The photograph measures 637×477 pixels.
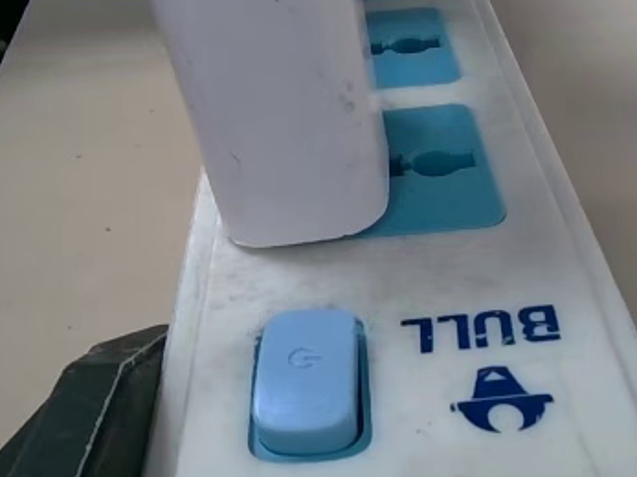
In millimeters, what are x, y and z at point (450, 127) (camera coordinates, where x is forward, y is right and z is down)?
(113, 21, -17)

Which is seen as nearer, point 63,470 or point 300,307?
point 63,470

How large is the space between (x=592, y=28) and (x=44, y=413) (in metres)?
0.202

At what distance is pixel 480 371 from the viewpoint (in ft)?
0.249

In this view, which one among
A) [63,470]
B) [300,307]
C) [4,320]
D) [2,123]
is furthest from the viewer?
[2,123]

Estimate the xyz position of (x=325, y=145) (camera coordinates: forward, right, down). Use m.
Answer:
(0.090, 0.001, -0.011)

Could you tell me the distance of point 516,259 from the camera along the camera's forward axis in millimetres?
88

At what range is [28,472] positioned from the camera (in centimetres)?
6.2

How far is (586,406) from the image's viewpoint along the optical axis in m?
0.071

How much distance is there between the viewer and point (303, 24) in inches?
3.26

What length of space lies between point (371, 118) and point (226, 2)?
0.074ft

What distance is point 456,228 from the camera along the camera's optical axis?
3.72 inches

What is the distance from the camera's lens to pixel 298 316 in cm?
8.2

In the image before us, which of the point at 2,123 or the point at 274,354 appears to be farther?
the point at 2,123

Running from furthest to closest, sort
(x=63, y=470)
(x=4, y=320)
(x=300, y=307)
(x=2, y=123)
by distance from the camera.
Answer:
(x=2, y=123)
(x=4, y=320)
(x=300, y=307)
(x=63, y=470)

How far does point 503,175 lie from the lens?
10.3cm

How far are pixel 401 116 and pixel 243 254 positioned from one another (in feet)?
0.124

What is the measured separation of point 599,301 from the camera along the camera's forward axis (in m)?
0.081

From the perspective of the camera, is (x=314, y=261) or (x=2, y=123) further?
(x=2, y=123)

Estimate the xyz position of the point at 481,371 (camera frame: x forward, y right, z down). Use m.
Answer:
(0.076, 0.017, 0.014)

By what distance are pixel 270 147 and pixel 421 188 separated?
24 mm

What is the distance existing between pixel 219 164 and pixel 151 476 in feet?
0.128
